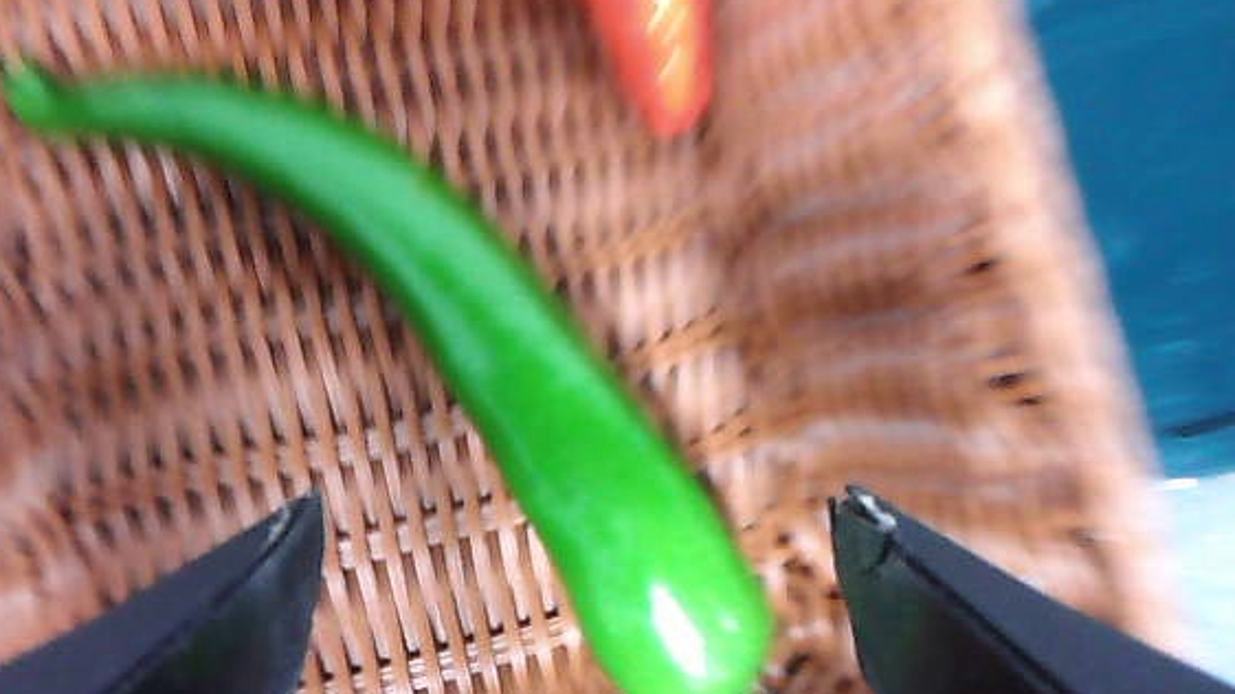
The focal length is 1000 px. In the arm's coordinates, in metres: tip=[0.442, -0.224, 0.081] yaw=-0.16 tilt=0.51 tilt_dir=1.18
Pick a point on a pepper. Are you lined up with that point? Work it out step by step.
Pepper: at (504, 365)
Going straight down, the gripper lands at: (559, 513)
Error right in the image ≈ -0.009 m
Error up in the image ≈ 0.024 m
Image right, in the arm's axes = (cos(yaw), sin(yaw)) = (cos(-0.16), sin(-0.16)) = (0.987, -0.159)
Image up, in the arm's axes = (-sin(yaw), cos(yaw)) = (0.159, 0.987)
Move = error right × image right + error up × image up = -0.009 × (0.987, -0.159) + 0.024 × (0.159, 0.987) = (-0.005, 0.025) m
Target = tip + move = (0.442, -0.224) + (-0.005, 0.025) = (0.437, -0.199) m
Length of the move = √((-0.005)² + 0.025²) = 0.025 m
Lined up (within 0.02 m)? 0.025 ≥ 0.02, so no
